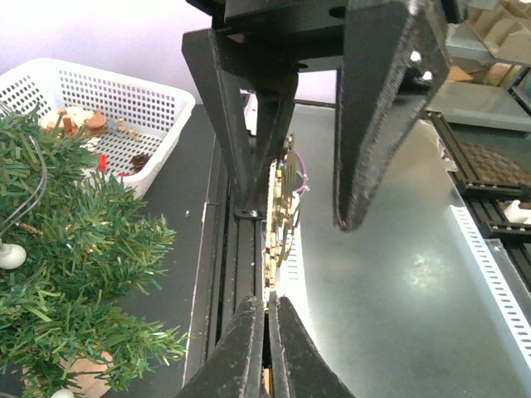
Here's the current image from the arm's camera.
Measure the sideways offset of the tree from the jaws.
Lining my fingers up with the tree takes a sideways move of 113 millimetres left.
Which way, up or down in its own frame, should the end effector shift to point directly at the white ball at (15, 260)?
To aim directly at the white ball at (15, 260), the end effector must shift, in its own frame, down.
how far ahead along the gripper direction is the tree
The gripper's remaining advance to be level with the tree is 99 millimetres.
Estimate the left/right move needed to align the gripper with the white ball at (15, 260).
Laterally, the white ball at (15, 260) lies away from the gripper tips by 156 millimetres left.
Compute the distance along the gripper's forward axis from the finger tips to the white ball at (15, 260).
Depth-wise, along the approach, the white ball at (15, 260) lies in front of the fingers by 88 millimetres.
